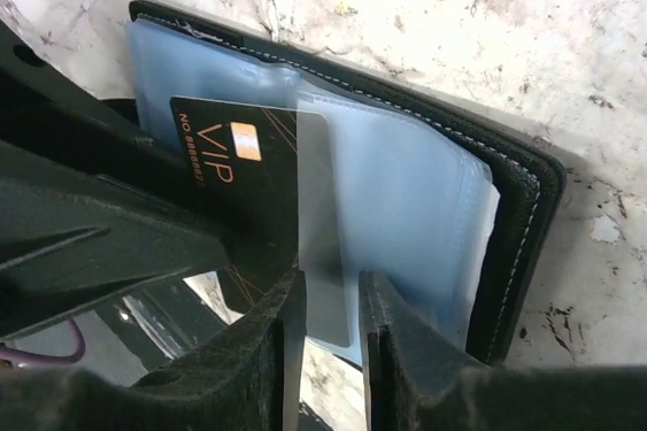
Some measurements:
> Figure out whether the card holder at pixel (x=528, y=174) lies left or right of the hand.
right
